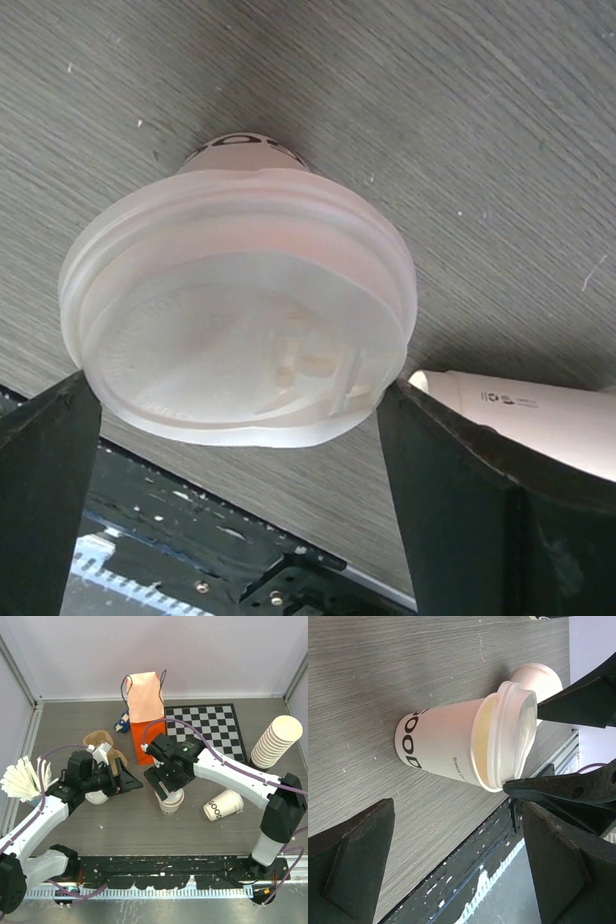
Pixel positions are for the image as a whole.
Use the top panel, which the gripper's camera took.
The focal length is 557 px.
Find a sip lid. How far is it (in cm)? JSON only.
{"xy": [239, 322], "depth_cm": 12.5}
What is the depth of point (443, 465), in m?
0.098
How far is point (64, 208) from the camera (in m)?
0.259
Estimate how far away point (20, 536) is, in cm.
9.4
